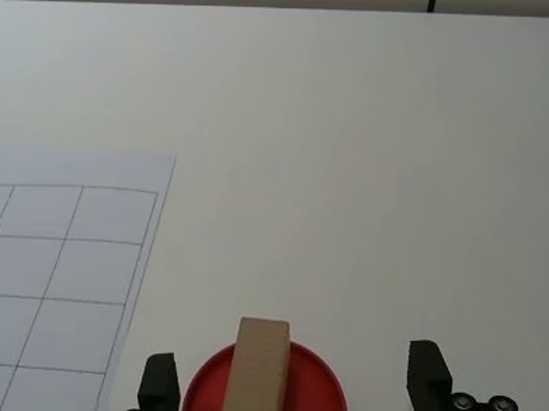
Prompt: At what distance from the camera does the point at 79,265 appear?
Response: About 277 millimeters from the camera.

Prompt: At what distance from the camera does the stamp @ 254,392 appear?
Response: About 194 millimeters from the camera.

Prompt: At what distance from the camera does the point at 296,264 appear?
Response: About 279 millimeters from the camera.

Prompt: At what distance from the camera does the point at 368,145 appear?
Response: About 323 millimeters from the camera.

